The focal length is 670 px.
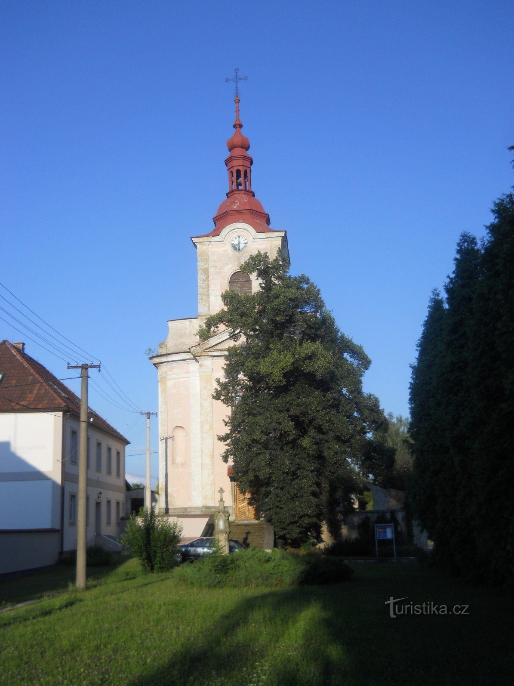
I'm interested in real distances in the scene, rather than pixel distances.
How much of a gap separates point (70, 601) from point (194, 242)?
950 inches

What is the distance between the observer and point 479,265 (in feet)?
38.8

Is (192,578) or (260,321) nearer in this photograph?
(192,578)

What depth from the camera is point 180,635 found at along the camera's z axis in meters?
10.2

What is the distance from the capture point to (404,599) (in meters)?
13.1

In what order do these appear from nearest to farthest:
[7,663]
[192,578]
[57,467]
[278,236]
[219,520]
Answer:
[7,663], [192,578], [219,520], [57,467], [278,236]

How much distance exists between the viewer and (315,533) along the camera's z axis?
87.5 feet

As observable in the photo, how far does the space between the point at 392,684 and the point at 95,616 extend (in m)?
6.72

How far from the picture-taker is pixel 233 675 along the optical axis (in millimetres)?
7930

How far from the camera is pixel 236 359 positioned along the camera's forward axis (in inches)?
973

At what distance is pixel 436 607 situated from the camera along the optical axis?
39.9ft

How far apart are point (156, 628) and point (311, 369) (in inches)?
545

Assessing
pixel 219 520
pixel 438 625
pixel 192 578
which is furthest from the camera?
pixel 219 520

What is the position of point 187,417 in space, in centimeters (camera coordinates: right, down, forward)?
(-355, 380, 3409)

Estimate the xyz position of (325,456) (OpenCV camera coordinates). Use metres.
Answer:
(2.48, 4.12, 24.31)

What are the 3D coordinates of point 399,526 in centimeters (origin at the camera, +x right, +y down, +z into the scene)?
(673, 865, 3156)

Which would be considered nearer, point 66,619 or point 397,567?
point 66,619

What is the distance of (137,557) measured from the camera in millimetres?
21657

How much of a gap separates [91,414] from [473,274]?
28.6m

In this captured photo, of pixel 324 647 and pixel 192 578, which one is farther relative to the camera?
pixel 192 578

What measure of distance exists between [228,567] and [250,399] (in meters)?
8.64

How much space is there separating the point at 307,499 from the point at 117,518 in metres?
22.2

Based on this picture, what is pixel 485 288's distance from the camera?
435 inches
